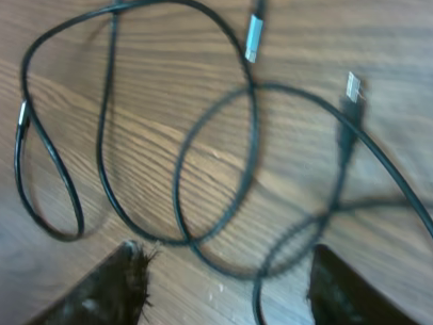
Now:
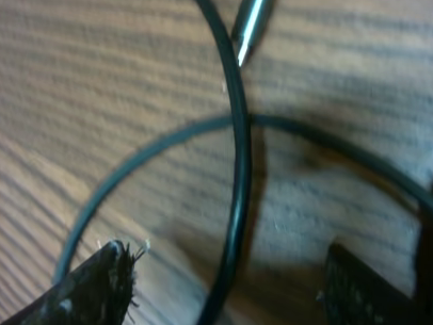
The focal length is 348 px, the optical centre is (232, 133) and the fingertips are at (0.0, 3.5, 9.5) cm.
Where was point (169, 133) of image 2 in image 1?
[220, 100]
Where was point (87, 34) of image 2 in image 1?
[172, 56]
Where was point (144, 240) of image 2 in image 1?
[214, 154]
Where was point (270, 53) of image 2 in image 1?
[265, 54]
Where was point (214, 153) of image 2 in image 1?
[242, 106]
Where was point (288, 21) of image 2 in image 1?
[272, 36]
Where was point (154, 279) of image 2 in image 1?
[222, 172]
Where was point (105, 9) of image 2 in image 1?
[179, 41]
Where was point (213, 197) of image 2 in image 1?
[244, 128]
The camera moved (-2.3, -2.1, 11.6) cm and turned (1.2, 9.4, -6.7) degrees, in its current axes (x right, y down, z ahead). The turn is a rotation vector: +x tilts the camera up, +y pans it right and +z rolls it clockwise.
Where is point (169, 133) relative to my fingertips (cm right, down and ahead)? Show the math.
Match in image 1: (220, 100)
Lens distortion: small
Corrected for the turn = (220, 100) rotated by (-1.2, -9.4, 6.7) degrees = (166, 102)
Parallax in y = 102 − 133 = -31 px
Pixels from centre = 102 − 133 = -31 px
Depth = (focal length × move down − pixels from centre × move ahead) ÷ parallax = (348 × (-2.1) − (-31) × 11.6) ÷ (-31) = (-730.8 − (-359.6)) ÷ (-31) = -371.2 ÷ (-31) = 12.0 cm
Right of the camera = (x − centre x) × depth ÷ focal length = (169 − 232) × 12.0 ÷ 348 = -2.2 cm
Down from the camera = (y − centre y) × depth ÷ focal length = (133 − 133) × 12.0 ÷ 348 = 0.0 cm
From the fingertips = (right, down, depth) − fingertips = (-2.2, 0.0, 12.0) − (0.0, 3.5, 9.5) = (-2.2, -3.5, 2.5) cm
Would closing now pinch that exact spot? no
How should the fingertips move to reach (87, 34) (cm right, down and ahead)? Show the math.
Match in image 1: (172, 56)
Lens distortion: small
Corrected for the turn = (172, 56) rotated by (-1.2, -9.4, 6.7) degrees = (121, 51)
Parallax in x = 121 − 87 = 34 px
Pixels from centre = 121 − 232 = -111 px
Depth = (focal length × move right − pixels from centre × move ahead) ÷ parallax = (348 × (-2.3) − (-111) × 11.6) ÷ 34 = (-800.4 − (-1287.6)) ÷ 34 = 487.2 ÷ 34 = 14.3 cm
Right of the camera = (x − centre x) × depth ÷ focal length = (87 − 232) × 14.3 ÷ 348 = -6.0 cm
Down from the camera = (y − centre y) × depth ÷ focal length = (34 − 133) × 14.3 ÷ 348 = -4.1 cm
From the fingertips = (right, down, depth) − fingertips = (-6.0, -4.1, 14.3) − (0.0, 3.5, 9.5) = (-6.0, -7.6, 4.8) cm
Would closing now pinch that exact spot? no
